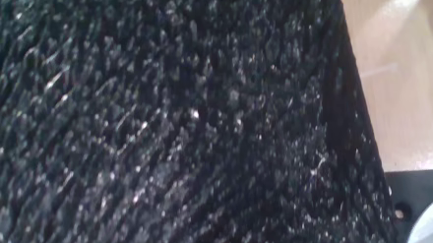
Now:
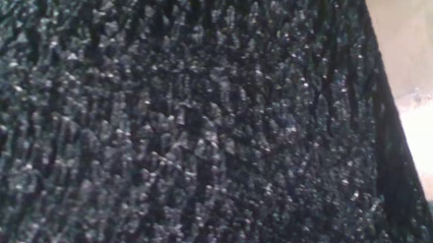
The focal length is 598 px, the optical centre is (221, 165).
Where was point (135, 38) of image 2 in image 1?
out of view
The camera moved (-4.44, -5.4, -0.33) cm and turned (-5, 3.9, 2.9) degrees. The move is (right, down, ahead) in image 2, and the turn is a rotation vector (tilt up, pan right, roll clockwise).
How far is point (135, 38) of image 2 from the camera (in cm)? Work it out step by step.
In image 1: out of view, so can't triangulate
Depth ≈ 27.4 cm
